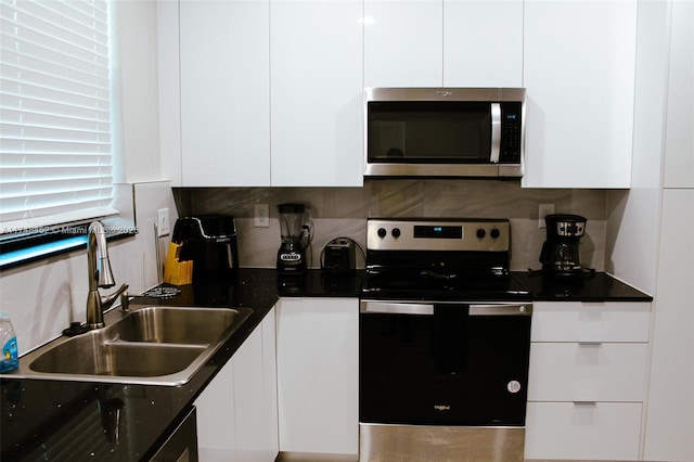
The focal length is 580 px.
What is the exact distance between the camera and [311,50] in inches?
102

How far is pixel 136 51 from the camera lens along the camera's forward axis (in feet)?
8.05

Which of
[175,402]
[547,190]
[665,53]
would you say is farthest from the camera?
[547,190]

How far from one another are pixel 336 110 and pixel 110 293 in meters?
1.22

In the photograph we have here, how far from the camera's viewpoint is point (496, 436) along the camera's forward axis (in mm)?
2514

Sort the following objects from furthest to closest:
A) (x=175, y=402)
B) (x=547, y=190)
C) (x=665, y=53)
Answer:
(x=547, y=190), (x=665, y=53), (x=175, y=402)

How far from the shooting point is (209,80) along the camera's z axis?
2645 mm

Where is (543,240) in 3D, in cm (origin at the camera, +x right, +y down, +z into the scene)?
(99, 5, 295)

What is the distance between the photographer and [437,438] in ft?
8.27

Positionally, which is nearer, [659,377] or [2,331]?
[2,331]

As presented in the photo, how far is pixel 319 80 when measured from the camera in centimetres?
261

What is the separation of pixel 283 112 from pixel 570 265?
1492 millimetres

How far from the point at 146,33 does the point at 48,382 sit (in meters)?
1.64

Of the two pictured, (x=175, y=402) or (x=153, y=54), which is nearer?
(x=175, y=402)

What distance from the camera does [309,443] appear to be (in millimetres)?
2580

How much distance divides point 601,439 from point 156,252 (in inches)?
83.0

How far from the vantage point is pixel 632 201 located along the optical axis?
2621 mm

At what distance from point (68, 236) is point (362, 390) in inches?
52.3

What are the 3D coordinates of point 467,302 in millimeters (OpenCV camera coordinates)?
(500, 294, 2420)

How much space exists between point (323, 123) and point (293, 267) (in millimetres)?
698

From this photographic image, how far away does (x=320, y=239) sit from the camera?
3.00 meters

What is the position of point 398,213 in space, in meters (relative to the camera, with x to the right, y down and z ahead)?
(0.26, -0.09, 2.97)

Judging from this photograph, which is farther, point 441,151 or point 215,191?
point 215,191
